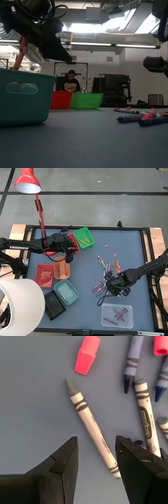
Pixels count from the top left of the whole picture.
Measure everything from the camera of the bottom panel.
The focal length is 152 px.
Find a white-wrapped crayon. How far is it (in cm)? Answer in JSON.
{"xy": [89, 424], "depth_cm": 10.9}
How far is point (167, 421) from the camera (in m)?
0.123
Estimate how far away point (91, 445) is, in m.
0.120
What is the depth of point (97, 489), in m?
0.132
